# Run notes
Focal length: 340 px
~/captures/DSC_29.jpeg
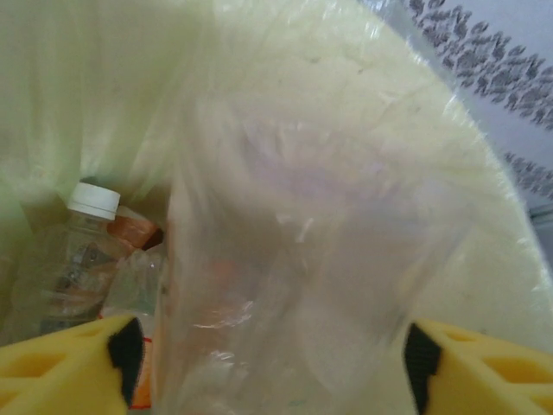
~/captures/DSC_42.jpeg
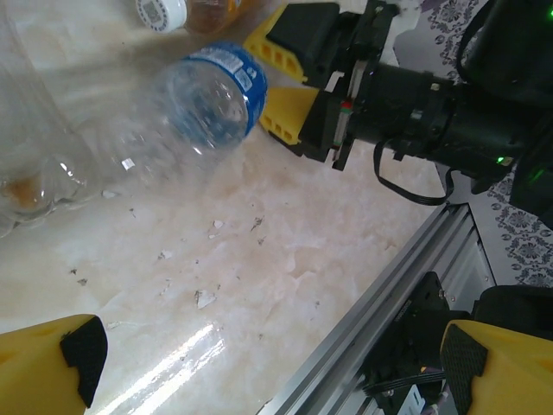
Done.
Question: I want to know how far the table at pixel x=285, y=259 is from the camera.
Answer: Approximately 12.0 in.

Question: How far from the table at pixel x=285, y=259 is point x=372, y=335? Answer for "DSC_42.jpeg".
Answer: The distance is about 5.9 in.

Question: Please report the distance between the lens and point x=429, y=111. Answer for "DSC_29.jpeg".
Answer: Approximately 6.0 in.

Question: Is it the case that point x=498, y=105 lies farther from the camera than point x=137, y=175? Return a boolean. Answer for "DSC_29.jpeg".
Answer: true

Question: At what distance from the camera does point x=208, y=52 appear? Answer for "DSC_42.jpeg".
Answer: Estimated at 8.4 in.

